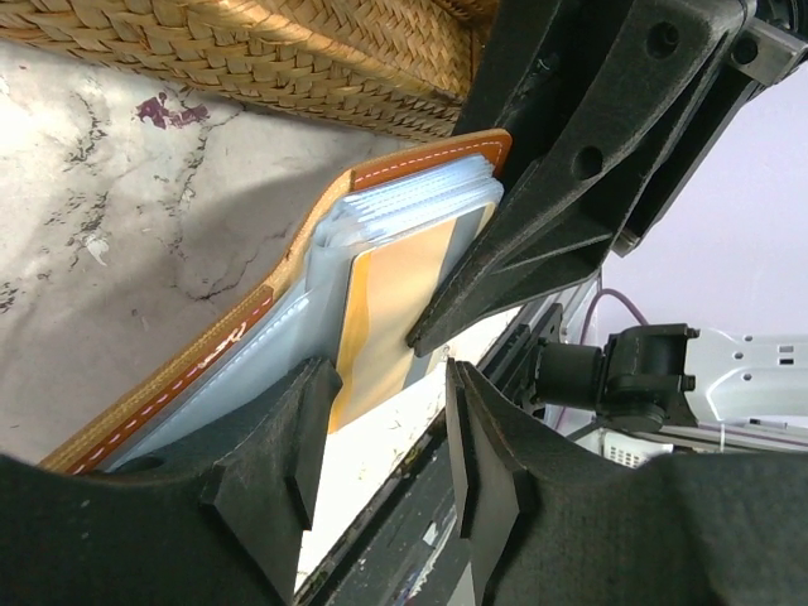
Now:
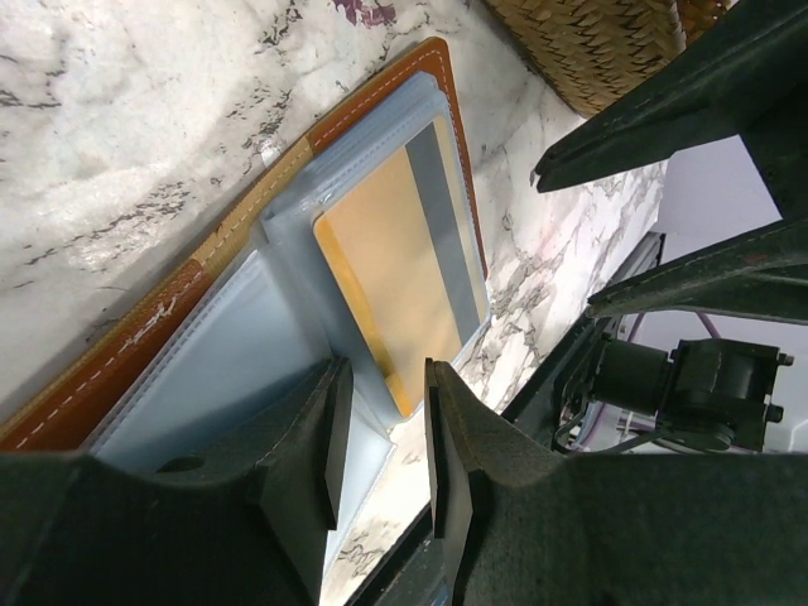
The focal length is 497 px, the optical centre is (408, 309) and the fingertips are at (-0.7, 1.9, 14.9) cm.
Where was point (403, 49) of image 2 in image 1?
[224, 137]
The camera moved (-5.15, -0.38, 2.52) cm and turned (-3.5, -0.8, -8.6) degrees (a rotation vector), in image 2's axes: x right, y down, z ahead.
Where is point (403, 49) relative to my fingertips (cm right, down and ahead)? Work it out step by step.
In image 1: (224, 137)
Lens distortion: small
With the camera's turn undone = (224, 137) rotated by (3.5, 0.8, 8.6) degrees = (258, 77)
Disparity in x = 258 - 403 = -145 px
Pixels from centre = 258 - 408 = -150 px
Depth = (focal length * move right - pixels from centre * move ahead) / disparity = (497 * (-5.15) - (-150) * 2.52) / (-145) = (-2559.55 - (-378)) / (-145) = -2181.55 / (-145) = 15.0 cm
Right of the camera = (x - centre x) * depth / focal length = (403 - 408) * 15.0 / 497 = -0.2 cm
Down from the camera = (y - centre y) * depth / focal length = (49 - 309) * 15.0 / 497 = -7.8 cm
Offset = (right, down, depth) - fingertips = (-0.2, -7.8, 15.0) - (-0.7, 1.9, 14.9) = (0.5, -9.7, 0.1) cm
Would the fingertips close on that exact spot? no
